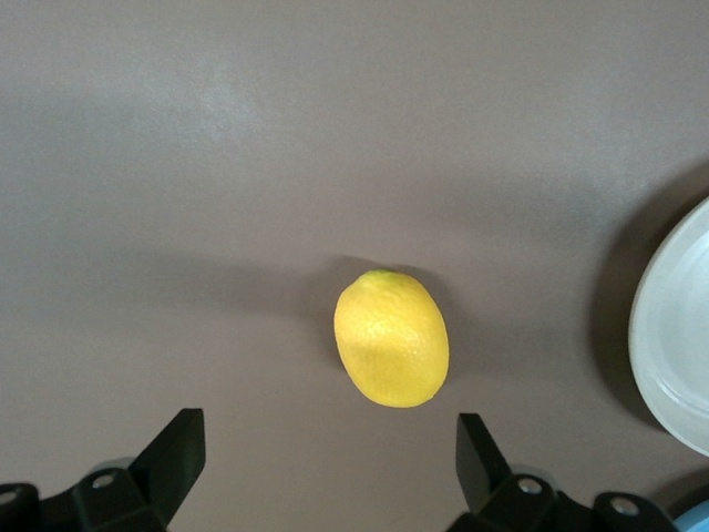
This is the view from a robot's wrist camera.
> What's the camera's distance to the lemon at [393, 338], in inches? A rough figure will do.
About 9 in.
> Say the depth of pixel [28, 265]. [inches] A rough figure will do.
It's 11 in away.
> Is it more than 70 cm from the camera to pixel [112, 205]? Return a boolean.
False
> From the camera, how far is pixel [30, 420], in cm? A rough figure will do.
I'd say 32 cm.
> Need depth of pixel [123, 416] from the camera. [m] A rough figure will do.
Maybe 0.31 m.
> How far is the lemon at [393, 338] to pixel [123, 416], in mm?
I get 222 mm.
